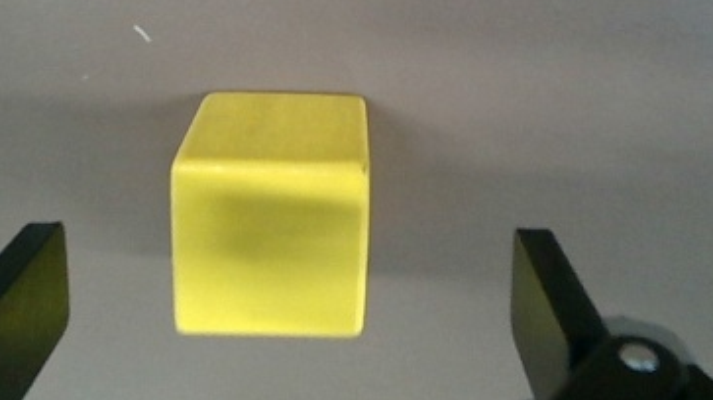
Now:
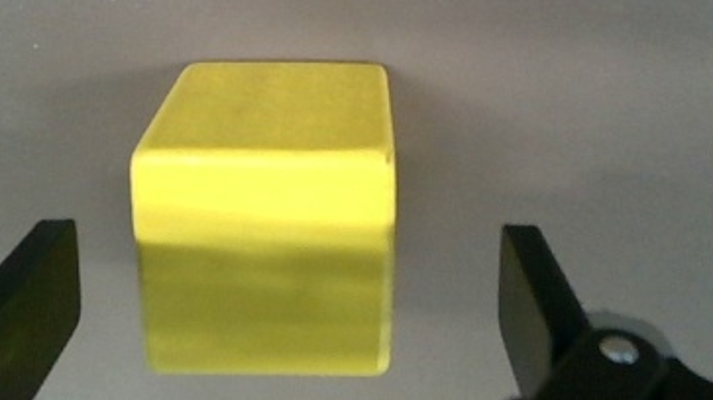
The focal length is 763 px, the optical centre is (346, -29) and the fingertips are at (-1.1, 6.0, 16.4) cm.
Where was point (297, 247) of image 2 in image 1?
[295, 237]
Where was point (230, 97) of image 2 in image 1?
[244, 120]
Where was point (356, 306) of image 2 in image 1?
[338, 283]
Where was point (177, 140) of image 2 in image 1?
[206, 152]
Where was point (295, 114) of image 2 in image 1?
[294, 134]
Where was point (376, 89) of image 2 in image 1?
[356, 115]
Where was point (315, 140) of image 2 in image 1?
[309, 154]
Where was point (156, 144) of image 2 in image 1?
[190, 155]
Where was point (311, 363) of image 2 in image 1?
[303, 326]
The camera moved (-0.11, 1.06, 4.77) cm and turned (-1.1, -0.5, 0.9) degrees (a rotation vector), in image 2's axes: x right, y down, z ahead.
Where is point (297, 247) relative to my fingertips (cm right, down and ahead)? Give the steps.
In image 1: (295, 237)
Lens distortion: small
Without the rotation = (295, 237) rotated by (1.1, 0.5, -0.9) degrees = (306, 221)
Parallax in y = 221 − 247 = -26 px
Pixels from centre = 221 − (-29) = 250 px
Depth = (focal length × move down − pixels from centre × move ahead) ÷ parallax = (763 × 1.06 − 250 × 4.77) ÷ (-26) = (808.78 − 1192.5) ÷ (-26) = -383.72 ÷ (-26) = 14.8 cm
Right of the camera = (x − centre x) × depth ÷ focal length = (297 − 346) × 14.8 ÷ 763 = -1.0 cm
Down from the camera = (y − centre y) × depth ÷ focal length = (247 − (-29)) × 14.8 ÷ 763 = 5.4 cm
From the fingertips = (right, down, depth) − fingertips = (-1.0, 5.4, 14.8) − (-1.1, 6.0, 16.4) = (0.1, -0.6, -1.6) cm
Between the fingers? yes
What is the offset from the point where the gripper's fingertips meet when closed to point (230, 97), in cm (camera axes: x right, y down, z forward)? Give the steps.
In image 1: (244, 120)
Lens distortion: small
Without the rotation = (244, 120) rotated by (1.1, 0.5, -0.9) degrees = (253, 106)
Parallax in x = 253 − 230 = 23 px
Pixels from centre = 253 − 346 = -93 px
Depth = (focal length × move right − pixels from centre × move ahead) ÷ parallax = (763 × (-0.11) − (-93) × 4.77) ÷ 23 = (-83.93 − (-443.61)) ÷ 23 = 359.68 ÷ 23 = 15.6 cm
Right of the camera = (x − centre x) × depth ÷ focal length = (230 − 346) × 15.6 ÷ 763 = -2.4 cm
Down from the camera = (y − centre y) × depth ÷ focal length = (97 − (-29)) × 15.6 ÷ 763 = 2.6 cm
From the fingertips = (right, down, depth) − fingertips = (-2.4, 2.6, 15.6) − (-1.1, 6.0, 16.4) = (-1.3, -3.4, -0.8) cm
Between the fingers? no
